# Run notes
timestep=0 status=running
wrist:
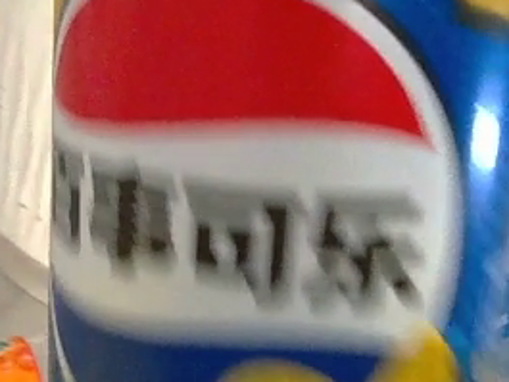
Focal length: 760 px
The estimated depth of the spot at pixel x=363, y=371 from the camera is 2.9 in.
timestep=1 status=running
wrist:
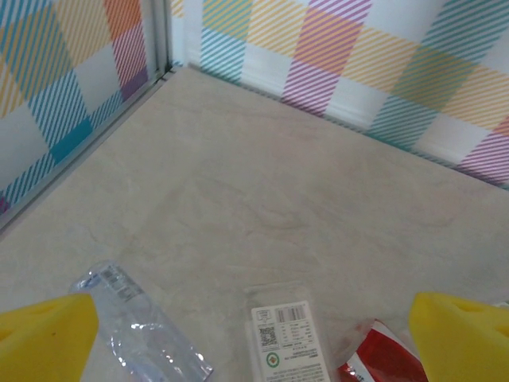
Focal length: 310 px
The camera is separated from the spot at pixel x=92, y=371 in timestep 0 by 3.1 in.
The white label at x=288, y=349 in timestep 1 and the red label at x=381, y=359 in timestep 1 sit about 3.4 in from each other.
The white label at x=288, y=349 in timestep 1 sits 11.4 in from the camera.
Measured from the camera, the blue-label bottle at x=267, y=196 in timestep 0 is 2.7 in away.
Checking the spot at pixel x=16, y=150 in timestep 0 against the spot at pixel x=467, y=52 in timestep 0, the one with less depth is the spot at pixel x=467, y=52 in timestep 0.
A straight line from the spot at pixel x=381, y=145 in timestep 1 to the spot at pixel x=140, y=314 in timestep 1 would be 18.9 in long.
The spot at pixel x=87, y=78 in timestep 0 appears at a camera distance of 2.9 in.
